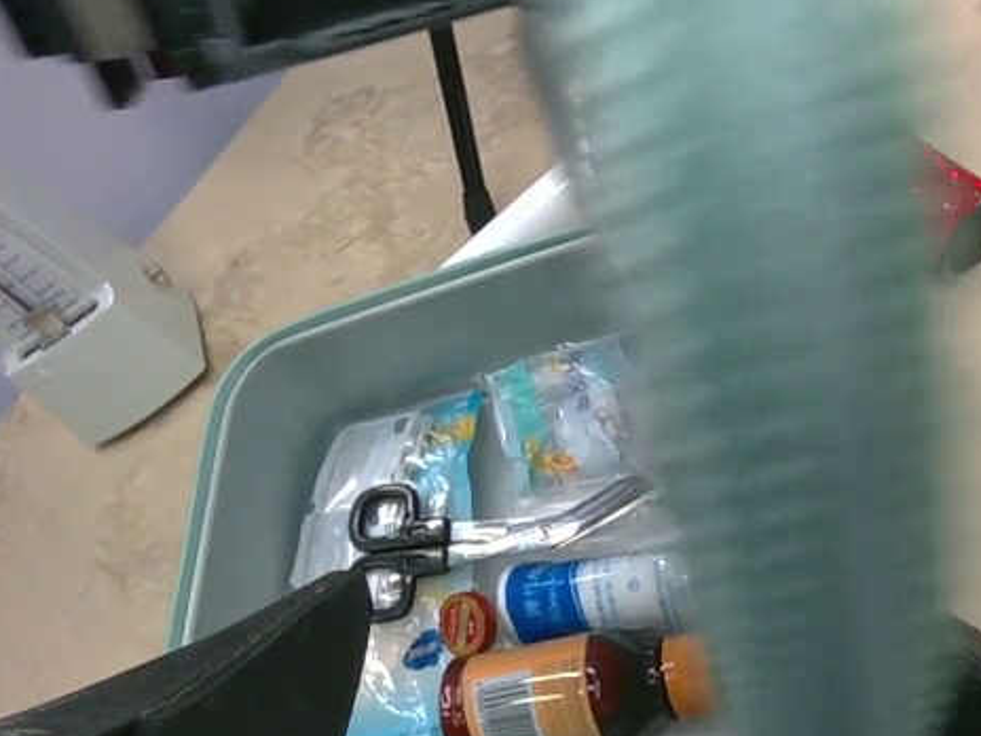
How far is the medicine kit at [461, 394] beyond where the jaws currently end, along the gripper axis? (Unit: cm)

Roughly 20.6 centimetres.

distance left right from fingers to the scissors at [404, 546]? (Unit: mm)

Roughly 82 millimetres to the left.

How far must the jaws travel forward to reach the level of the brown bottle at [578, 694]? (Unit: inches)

Roughly 1.8 inches ahead of the tips.

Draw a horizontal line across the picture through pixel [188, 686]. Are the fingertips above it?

Yes.

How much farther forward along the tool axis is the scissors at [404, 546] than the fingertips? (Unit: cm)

12.3 centimetres along the approach axis.

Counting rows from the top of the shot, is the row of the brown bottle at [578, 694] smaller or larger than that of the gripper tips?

The row number is larger for the brown bottle at [578, 694].

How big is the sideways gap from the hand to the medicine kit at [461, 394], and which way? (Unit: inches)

2.6 inches to the left, approximately.

